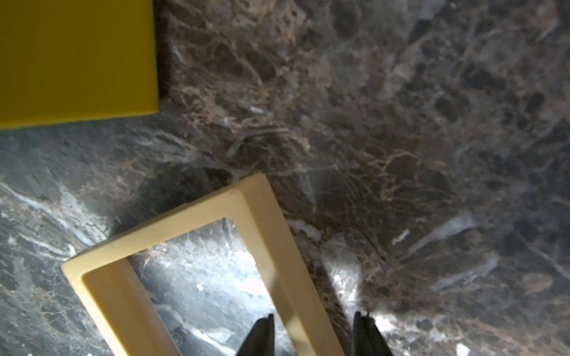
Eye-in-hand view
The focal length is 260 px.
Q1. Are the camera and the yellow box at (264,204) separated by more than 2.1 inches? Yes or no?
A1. yes

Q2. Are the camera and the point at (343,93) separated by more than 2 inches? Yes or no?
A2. yes

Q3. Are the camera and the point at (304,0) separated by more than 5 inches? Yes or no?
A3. no

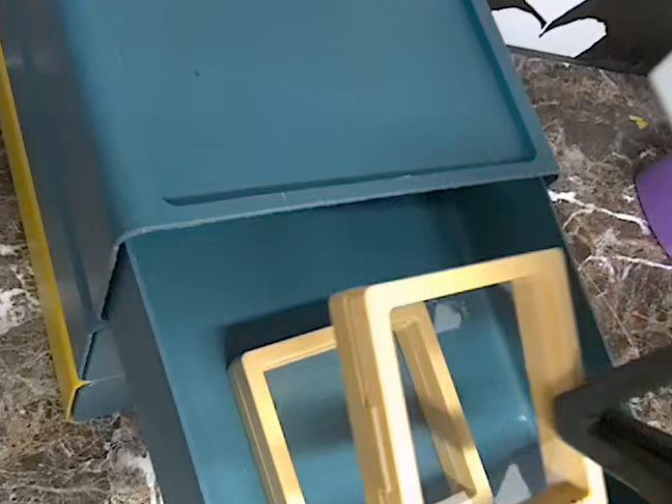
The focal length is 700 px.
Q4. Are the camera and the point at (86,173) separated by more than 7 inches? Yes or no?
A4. yes

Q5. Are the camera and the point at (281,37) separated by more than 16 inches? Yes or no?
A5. no

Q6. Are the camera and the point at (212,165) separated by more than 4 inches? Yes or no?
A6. yes

